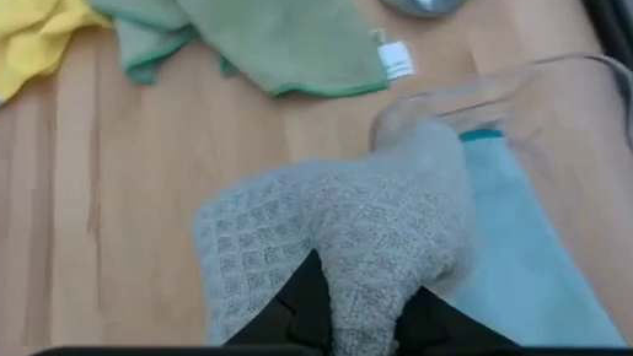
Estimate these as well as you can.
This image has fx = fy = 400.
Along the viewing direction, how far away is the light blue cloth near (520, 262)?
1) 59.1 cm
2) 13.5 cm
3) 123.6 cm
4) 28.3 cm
4) 28.3 cm
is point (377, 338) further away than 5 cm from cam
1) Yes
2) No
1) Yes
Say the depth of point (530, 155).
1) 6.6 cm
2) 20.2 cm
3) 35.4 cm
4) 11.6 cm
3) 35.4 cm
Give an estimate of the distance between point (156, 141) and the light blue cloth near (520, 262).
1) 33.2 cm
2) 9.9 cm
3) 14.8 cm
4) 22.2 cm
1) 33.2 cm
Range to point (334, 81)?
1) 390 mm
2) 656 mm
1) 390 mm
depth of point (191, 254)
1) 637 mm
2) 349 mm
2) 349 mm
